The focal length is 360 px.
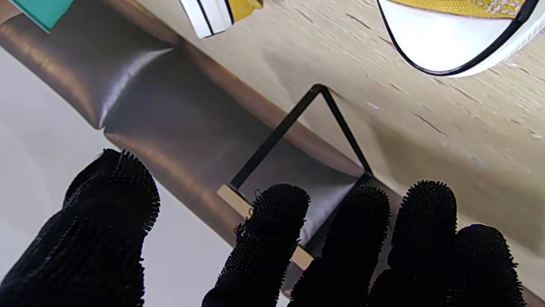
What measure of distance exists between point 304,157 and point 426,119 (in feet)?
0.907

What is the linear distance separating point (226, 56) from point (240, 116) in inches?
3.80

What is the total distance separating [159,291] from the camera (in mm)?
535

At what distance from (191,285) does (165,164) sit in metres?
0.197

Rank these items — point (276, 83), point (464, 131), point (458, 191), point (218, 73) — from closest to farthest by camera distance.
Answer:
1. point (464, 131)
2. point (458, 191)
3. point (276, 83)
4. point (218, 73)

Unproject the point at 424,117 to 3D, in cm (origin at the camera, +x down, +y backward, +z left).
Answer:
(-3.0, -30.5, -12.6)

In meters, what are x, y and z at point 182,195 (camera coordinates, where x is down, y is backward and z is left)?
(0.067, -0.581, 0.144)

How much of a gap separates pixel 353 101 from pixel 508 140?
15.6 centimetres

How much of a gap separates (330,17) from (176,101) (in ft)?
1.292

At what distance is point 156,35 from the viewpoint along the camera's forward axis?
65.5cm

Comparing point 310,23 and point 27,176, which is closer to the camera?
point 310,23

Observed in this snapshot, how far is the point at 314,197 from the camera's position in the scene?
1.808 feet

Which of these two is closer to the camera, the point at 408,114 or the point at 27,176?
the point at 408,114

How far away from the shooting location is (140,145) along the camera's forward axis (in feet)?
1.996

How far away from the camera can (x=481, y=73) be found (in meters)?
0.220

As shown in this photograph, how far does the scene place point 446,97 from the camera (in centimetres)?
26.3

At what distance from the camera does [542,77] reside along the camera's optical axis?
0.192 metres

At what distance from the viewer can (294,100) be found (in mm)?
515

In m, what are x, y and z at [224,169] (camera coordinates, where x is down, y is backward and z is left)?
(0.027, -0.583, 0.077)

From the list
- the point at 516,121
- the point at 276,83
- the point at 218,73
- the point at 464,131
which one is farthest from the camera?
the point at 218,73

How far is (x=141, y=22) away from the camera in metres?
0.663

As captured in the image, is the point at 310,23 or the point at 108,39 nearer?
the point at 310,23

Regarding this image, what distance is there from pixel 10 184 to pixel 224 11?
0.521 meters
